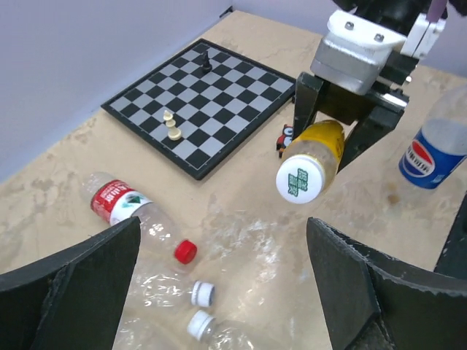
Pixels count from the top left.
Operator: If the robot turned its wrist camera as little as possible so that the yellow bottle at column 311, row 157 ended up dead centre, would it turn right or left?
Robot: right
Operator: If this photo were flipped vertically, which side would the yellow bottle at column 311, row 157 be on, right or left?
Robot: right
